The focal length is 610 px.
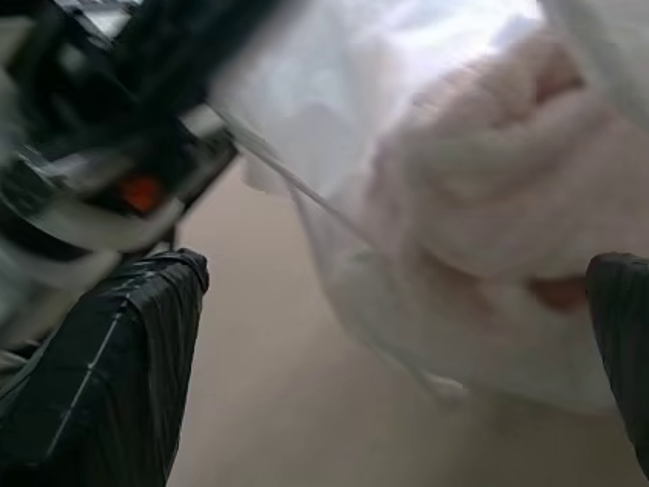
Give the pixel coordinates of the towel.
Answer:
[524, 185]

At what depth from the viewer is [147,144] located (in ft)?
0.482

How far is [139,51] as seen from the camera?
136 millimetres

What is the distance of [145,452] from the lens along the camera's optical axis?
7.3 centimetres

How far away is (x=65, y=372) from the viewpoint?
0.204 ft

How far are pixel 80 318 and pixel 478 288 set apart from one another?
101 mm

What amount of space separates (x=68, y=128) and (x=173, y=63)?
0.034 meters

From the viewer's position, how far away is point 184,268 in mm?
94

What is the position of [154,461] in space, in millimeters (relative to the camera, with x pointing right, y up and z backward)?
(-21, -27, -76)

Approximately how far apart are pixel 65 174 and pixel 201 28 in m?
0.047

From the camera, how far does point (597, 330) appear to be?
0.097 meters

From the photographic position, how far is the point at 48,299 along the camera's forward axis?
188 mm

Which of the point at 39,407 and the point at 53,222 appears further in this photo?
the point at 53,222

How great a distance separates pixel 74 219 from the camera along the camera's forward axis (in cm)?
15.7

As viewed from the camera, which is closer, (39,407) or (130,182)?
(39,407)

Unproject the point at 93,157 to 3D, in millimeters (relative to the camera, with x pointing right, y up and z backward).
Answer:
(-54, 20, -143)
